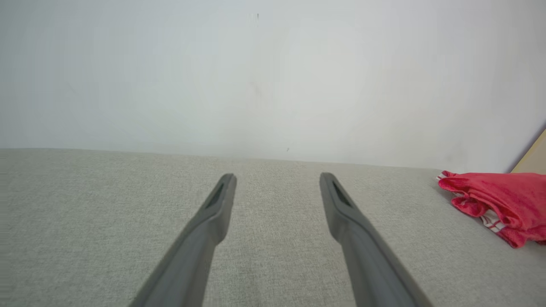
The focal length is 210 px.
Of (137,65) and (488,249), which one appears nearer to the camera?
(488,249)

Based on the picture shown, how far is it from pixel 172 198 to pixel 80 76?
0.44 m

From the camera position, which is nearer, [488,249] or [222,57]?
[488,249]

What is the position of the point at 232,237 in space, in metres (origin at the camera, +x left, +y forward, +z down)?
(0.040, 0.203, 0.074)

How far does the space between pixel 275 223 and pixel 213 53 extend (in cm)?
43.8

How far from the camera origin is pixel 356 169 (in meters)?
0.41

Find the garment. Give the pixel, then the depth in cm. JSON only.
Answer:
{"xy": [503, 200], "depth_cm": 31.2}

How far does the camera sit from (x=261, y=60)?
1.701 ft

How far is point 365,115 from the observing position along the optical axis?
26.29 inches

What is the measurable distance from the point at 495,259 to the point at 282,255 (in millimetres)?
284

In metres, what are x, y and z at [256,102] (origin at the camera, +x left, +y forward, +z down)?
(0.047, 0.566, -0.164)

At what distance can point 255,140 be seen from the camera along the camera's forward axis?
2.036ft

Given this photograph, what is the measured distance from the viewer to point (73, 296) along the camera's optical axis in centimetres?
13.7

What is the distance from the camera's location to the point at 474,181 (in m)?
0.35

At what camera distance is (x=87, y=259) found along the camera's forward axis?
160 mm

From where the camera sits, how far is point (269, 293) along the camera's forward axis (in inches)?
6.48

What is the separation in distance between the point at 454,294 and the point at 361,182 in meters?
0.19

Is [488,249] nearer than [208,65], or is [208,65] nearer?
[488,249]
